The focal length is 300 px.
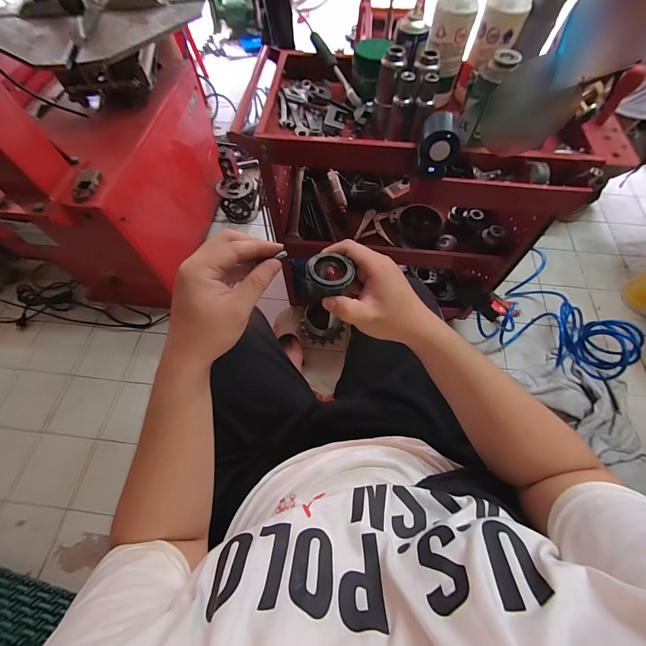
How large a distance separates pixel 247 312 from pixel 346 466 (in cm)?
21.7

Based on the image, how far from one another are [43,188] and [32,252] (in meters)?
0.425

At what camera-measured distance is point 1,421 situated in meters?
1.084

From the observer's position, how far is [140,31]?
890mm

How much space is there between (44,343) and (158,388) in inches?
53.06

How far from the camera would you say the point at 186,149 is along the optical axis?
1344 millimetres

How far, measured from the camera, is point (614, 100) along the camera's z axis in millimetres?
602

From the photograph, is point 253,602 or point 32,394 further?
point 32,394

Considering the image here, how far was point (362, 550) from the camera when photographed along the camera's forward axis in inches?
10.01

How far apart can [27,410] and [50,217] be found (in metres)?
0.759

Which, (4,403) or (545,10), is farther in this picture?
(4,403)

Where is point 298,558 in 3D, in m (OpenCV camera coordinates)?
(-0.019, 0.183, 0.233)

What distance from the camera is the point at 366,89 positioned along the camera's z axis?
2.342ft

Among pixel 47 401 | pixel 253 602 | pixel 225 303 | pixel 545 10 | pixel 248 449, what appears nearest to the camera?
pixel 253 602

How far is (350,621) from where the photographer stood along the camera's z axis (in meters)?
0.199

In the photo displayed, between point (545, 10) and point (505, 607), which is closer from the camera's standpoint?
point (505, 607)

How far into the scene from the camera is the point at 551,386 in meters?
1.042

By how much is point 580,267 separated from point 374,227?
1.100 meters

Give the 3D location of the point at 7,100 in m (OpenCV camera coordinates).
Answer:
(-0.723, -0.509, 0.685)

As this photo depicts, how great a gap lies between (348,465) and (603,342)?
1403mm

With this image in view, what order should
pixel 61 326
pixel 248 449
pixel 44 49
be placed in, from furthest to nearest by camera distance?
pixel 61 326
pixel 44 49
pixel 248 449

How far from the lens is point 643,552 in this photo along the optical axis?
0.200 m

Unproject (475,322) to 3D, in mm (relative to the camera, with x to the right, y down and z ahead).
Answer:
(575, -1, 1128)
